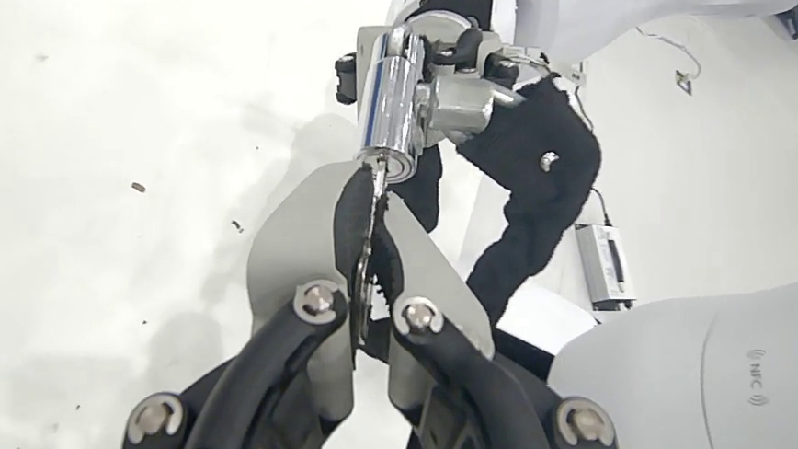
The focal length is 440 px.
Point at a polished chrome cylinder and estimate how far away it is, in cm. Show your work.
Pixel: (390, 113)
Edge pixels: (359, 101), (417, 105)
Size in pixels = √((417 − 359)² + (105 − 101)²) = 58 px
Real size ≈ 1.8 cm
Distance = focal length × real size / size in pixels = 440 × 1.8 / 58 = 13.7 cm
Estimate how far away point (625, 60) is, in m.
2.097
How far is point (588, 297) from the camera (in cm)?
136.7
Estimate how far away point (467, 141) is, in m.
0.148
